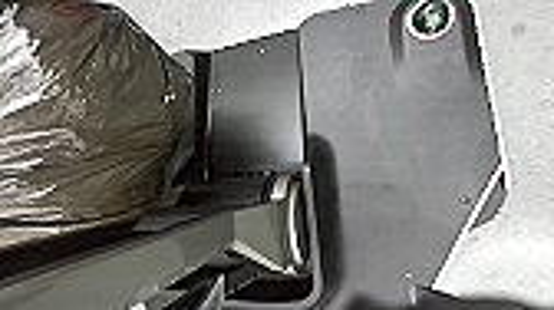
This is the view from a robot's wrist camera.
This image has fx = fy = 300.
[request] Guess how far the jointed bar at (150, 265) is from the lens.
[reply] About 7.3 inches
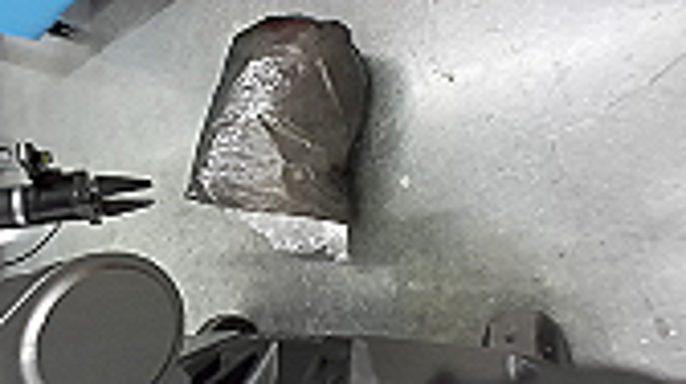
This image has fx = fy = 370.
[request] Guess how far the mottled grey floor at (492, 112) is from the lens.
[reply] About 20.9 inches
